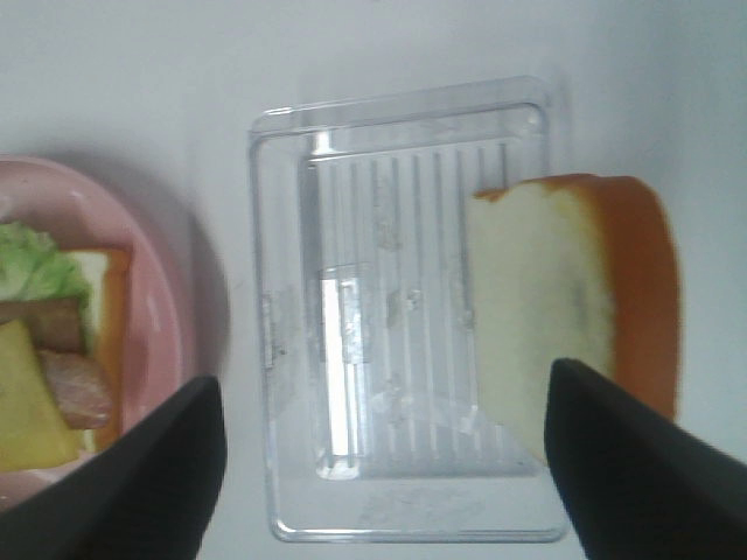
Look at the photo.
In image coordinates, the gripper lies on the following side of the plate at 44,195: right.
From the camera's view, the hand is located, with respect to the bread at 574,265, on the left.
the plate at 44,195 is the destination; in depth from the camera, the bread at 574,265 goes farther
